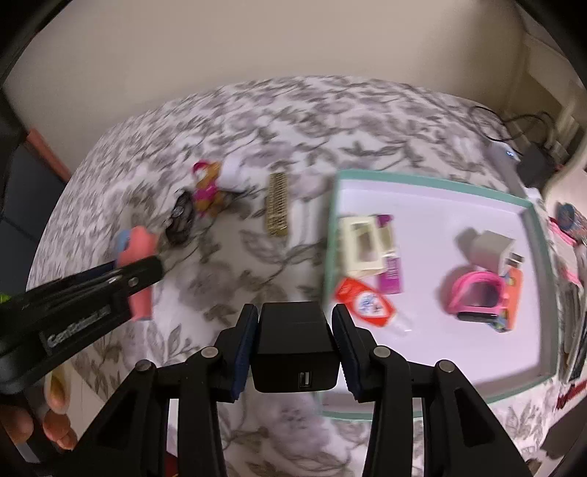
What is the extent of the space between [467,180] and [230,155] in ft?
1.129

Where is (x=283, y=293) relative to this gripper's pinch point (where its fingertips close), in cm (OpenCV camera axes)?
(-0.9, 0.3, 8.1)

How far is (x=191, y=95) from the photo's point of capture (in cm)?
46.1

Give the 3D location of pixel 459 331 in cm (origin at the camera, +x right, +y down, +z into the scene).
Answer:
(16.0, 7.6, 16.2)

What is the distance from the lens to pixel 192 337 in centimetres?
20.3

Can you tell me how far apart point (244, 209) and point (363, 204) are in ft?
0.446

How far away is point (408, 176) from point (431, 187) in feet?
0.112

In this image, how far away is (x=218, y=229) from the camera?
0.252 m

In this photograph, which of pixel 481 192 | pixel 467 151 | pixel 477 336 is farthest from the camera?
pixel 467 151

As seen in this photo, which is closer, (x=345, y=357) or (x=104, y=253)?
(x=345, y=357)

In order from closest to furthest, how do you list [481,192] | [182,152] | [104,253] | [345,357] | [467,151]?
[345,357] → [481,192] → [467,151] → [104,253] → [182,152]

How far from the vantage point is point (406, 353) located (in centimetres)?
16.6

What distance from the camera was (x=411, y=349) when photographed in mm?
167

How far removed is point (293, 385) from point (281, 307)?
0.158 feet

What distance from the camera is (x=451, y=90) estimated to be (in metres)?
0.334

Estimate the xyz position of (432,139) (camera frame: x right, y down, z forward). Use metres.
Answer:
(0.216, -0.173, 0.265)

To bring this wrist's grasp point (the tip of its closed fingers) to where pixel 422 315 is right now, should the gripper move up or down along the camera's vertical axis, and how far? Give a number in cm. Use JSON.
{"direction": "down", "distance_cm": 2.1}

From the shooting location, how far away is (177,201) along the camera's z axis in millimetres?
243

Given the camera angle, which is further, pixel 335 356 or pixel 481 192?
pixel 481 192

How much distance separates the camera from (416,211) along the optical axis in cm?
22.0

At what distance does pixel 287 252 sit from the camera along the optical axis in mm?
227

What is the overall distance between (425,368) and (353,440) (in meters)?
0.140

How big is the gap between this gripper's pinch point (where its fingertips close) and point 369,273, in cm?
8.6

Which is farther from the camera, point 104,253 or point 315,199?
point 104,253

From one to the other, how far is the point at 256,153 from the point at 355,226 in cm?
19.0

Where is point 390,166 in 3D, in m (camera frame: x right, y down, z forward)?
(0.125, -0.109, 0.253)

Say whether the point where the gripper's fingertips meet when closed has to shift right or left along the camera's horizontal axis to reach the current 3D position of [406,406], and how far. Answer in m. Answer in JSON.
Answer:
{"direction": "right", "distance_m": 0.032}
